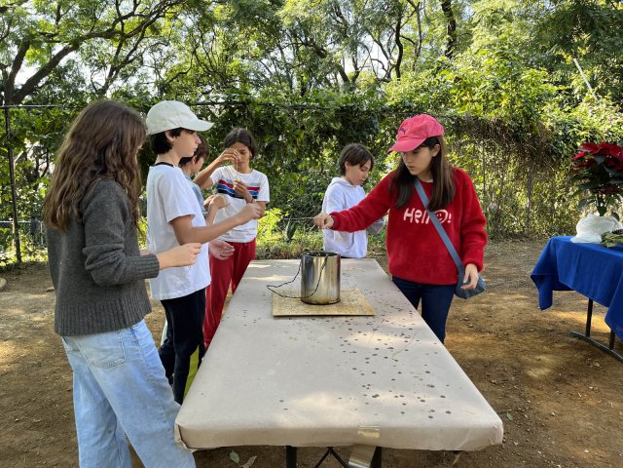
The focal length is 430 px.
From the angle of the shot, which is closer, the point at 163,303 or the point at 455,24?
the point at 163,303

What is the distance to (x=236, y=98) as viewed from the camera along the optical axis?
5.22 metres

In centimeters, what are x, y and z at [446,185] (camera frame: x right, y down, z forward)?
(65, -23, 209)

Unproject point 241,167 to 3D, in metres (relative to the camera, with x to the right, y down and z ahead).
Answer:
(-0.49, -0.47, 3.05)

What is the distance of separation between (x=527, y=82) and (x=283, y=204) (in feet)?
15.9

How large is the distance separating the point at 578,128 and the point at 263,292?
8169 mm

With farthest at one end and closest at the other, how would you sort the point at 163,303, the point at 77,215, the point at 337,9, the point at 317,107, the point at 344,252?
the point at 337,9, the point at 317,107, the point at 344,252, the point at 163,303, the point at 77,215

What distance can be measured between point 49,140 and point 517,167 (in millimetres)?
7651

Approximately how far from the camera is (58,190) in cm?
128

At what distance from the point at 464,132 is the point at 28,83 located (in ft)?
38.4

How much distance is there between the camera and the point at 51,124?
17.6 ft

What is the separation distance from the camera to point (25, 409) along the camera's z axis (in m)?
2.73

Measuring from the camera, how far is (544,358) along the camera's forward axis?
3484 mm

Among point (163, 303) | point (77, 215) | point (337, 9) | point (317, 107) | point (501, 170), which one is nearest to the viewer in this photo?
point (77, 215)

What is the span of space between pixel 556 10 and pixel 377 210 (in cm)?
965

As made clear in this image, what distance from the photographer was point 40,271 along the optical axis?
612 cm

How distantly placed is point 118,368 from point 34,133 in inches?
207

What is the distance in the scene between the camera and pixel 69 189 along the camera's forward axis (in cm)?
127

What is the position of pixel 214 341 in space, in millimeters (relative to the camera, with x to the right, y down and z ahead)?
(-329, 366, 1476)

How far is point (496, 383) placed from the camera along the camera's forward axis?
3062 millimetres

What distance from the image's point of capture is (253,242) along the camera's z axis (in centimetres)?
317

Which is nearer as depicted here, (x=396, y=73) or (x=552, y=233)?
(x=552, y=233)

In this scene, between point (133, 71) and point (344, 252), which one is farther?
point (133, 71)
